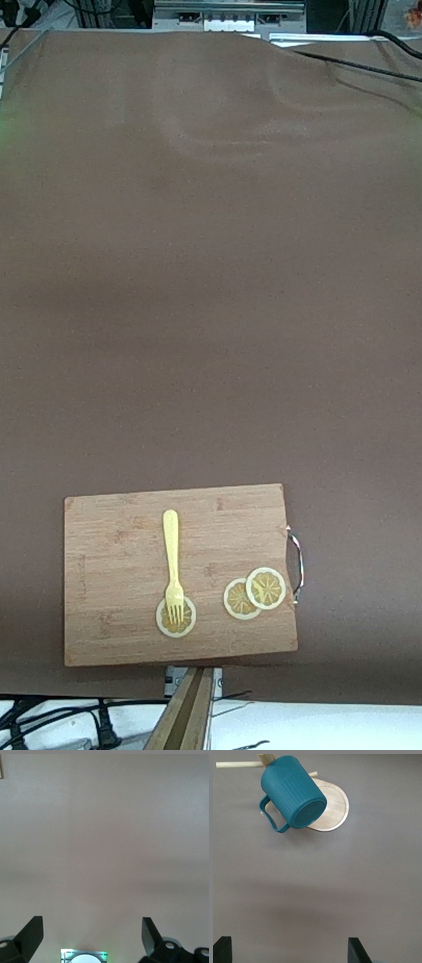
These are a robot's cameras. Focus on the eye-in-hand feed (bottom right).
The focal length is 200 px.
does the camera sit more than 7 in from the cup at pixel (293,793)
yep
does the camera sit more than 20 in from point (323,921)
yep
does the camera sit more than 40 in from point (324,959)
nope
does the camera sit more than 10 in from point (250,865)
yep
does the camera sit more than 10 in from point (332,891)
yep
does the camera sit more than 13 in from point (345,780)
yep
